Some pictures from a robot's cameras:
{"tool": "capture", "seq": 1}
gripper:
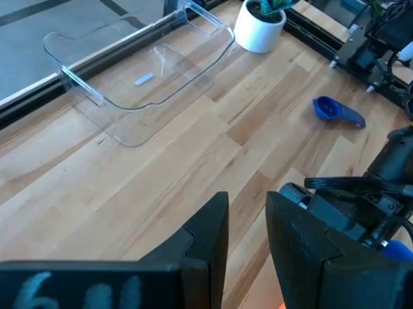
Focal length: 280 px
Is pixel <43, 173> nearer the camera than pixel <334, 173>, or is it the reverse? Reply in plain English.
Pixel <43, 173>, by the look of it.
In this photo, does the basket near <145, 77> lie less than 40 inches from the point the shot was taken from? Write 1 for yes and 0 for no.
1
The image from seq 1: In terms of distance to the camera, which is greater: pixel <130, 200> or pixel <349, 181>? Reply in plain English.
I think pixel <130, 200>.
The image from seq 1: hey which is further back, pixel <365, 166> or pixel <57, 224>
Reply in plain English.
Pixel <365, 166> lies farther out.
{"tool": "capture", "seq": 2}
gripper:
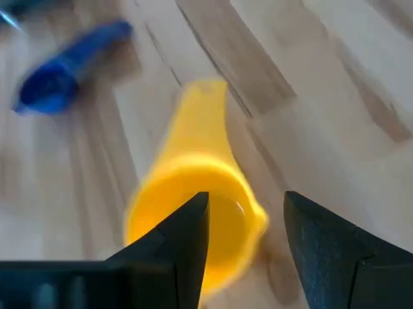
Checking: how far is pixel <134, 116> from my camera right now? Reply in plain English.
Looks like 9.5 inches.
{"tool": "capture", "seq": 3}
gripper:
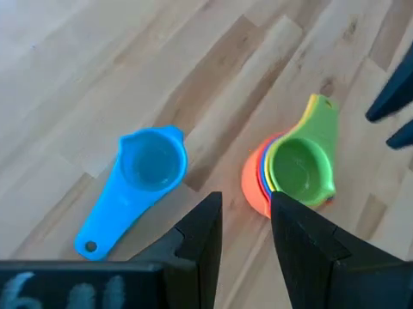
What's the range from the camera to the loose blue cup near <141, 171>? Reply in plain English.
It's roughly 11.0 inches from the lens.
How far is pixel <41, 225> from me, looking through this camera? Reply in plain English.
Approximately 10.0 inches.
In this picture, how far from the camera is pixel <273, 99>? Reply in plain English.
Pixel <273, 99> sits about 13.6 inches away.
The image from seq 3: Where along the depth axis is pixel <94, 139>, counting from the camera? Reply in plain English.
About 11.1 inches from the camera.
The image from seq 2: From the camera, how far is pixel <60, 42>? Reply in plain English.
The depth is 12.7 inches.
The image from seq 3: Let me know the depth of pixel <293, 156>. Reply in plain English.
Looks like 10.8 inches.
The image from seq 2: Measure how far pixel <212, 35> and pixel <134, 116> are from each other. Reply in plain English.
Approximately 4.0 inches.
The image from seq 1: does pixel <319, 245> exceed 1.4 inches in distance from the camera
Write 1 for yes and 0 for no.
1
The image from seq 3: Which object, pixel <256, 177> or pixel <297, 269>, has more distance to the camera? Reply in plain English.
Pixel <256, 177>, it's more distant.
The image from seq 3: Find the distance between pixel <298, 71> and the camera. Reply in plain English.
Depth: 14.4 inches.
